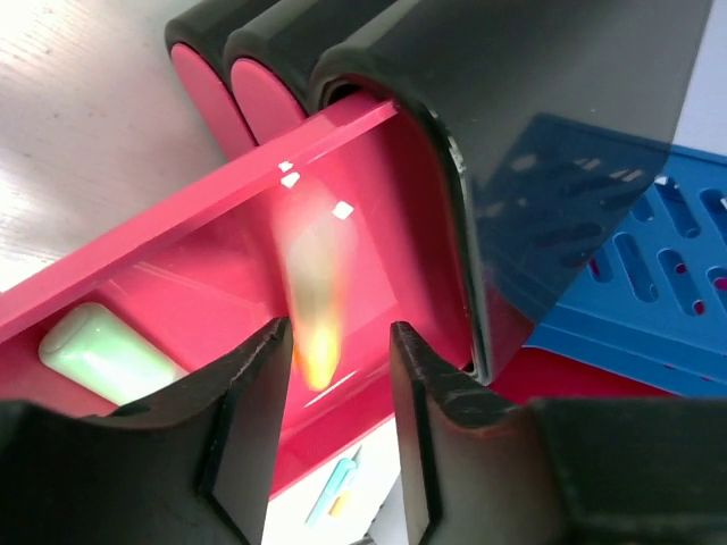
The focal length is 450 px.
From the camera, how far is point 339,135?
0.13 meters

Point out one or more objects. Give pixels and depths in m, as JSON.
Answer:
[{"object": "yellow highlighter", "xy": [312, 295], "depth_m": 0.182}, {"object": "pale green highlighter", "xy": [108, 353], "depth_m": 0.144}]

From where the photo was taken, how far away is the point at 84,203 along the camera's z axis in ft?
0.76

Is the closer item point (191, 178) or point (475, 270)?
point (475, 270)

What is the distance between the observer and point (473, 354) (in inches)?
8.04

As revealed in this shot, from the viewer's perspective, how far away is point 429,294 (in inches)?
8.63

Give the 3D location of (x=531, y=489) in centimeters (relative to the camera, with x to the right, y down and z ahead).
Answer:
(1.5, 1.9, 3.9)

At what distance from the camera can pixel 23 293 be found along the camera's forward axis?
115mm

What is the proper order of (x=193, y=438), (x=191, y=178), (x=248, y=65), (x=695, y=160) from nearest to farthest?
(x=193, y=438), (x=248, y=65), (x=191, y=178), (x=695, y=160)

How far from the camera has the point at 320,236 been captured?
0.557ft

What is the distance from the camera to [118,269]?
0.12 meters

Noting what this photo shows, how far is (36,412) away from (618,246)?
338 mm

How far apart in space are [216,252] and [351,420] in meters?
0.13

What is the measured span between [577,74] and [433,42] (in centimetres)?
6.1

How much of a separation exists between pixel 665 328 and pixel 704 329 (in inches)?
0.78

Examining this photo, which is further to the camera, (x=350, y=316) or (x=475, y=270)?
(x=350, y=316)

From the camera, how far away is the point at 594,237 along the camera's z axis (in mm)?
236

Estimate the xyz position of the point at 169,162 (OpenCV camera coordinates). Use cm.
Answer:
(-10.6, -6.5, 25.4)
